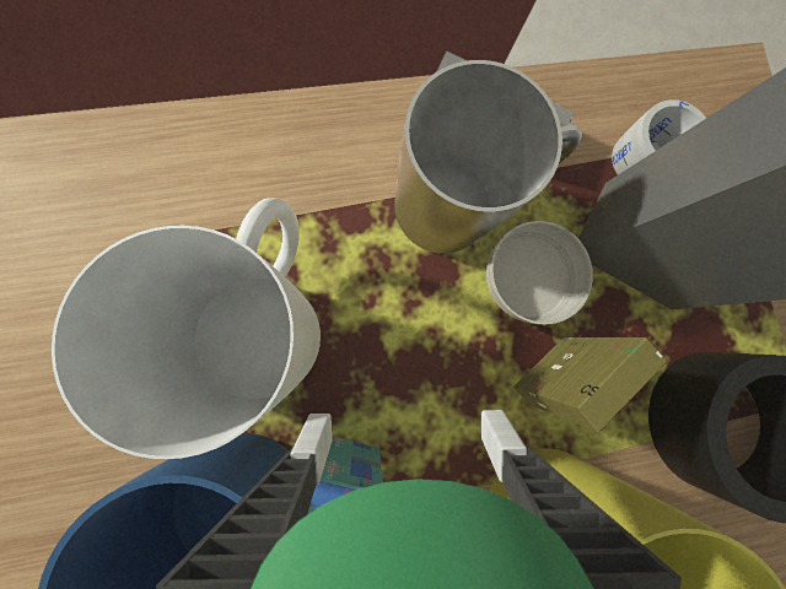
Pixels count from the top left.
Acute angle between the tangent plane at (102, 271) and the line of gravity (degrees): 0
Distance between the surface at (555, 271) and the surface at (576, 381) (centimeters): 9.6
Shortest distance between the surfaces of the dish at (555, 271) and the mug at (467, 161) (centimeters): 1.0
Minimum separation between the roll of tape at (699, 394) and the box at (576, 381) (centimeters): 6.2
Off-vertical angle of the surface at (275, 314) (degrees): 90
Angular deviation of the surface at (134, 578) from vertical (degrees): 4
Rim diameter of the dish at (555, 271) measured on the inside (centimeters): 6.9
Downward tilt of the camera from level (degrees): 82
